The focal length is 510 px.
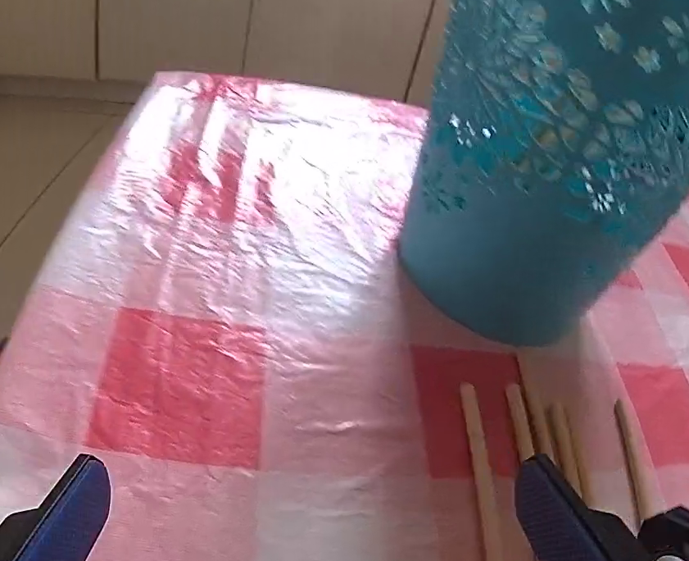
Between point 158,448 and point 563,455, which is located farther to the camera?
point 563,455

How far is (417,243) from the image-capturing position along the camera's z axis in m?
0.213

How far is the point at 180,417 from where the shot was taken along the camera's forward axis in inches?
5.81

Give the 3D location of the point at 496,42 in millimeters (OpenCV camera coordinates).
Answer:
(48, -75, 141)

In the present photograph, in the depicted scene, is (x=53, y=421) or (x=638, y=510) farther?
(x=638, y=510)

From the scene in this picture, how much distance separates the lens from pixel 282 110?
305 mm

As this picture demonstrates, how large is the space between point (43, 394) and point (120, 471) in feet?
0.120

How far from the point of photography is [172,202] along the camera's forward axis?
0.712ft

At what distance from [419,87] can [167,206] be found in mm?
981

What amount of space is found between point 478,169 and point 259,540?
138 millimetres

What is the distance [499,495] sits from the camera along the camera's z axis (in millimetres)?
155

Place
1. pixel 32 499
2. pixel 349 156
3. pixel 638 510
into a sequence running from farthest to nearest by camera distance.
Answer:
pixel 349 156
pixel 638 510
pixel 32 499

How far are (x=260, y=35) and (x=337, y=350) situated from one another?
1.012 m

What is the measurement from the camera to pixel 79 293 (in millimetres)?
167

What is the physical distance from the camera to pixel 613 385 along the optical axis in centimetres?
20.7

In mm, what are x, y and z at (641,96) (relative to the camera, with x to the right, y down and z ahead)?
(86, -54, 121)

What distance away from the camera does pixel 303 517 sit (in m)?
0.135

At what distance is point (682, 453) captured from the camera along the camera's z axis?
186 millimetres

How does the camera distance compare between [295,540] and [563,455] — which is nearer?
[295,540]

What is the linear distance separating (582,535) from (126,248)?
18.3 centimetres

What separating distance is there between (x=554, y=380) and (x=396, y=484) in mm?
92

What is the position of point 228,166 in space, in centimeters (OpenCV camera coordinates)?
(-5.8, -5.8, 24.8)

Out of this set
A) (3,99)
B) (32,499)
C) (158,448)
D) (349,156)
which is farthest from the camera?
(3,99)
